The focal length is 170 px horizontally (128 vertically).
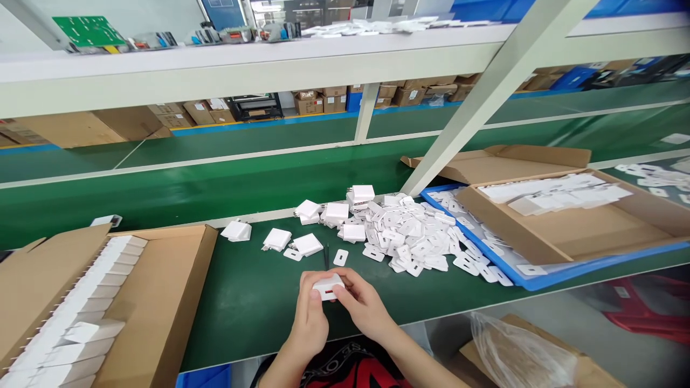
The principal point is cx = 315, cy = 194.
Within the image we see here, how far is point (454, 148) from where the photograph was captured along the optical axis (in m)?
0.36

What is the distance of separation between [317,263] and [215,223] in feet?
1.10

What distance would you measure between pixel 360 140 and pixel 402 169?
267 mm

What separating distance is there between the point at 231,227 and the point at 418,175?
1.751ft

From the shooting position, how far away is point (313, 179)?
0.71 metres

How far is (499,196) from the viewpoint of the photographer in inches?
18.28

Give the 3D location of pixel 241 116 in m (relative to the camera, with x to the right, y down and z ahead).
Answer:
(-1.276, -1.791, 2.943)

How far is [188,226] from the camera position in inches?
17.83

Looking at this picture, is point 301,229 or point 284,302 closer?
point 284,302

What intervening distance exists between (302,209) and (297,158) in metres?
0.44

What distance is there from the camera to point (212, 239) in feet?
1.47

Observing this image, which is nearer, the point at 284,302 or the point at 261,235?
the point at 284,302

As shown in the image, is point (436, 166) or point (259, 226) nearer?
point (436, 166)

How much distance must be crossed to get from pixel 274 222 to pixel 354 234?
0.24 meters

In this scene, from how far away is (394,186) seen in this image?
69.1cm

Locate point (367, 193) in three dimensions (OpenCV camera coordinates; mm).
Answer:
(136, -4, 444)

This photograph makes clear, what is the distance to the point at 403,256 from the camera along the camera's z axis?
393 mm

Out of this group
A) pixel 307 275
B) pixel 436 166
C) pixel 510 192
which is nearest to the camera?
pixel 307 275

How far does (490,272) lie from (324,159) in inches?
27.19

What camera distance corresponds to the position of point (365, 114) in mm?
681

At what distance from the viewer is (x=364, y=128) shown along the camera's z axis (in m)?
0.74

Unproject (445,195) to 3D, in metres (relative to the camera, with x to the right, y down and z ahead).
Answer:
(0.410, 0.002, 0.540)

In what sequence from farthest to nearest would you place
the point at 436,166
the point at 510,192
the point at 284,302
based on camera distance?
the point at 510,192 → the point at 436,166 → the point at 284,302
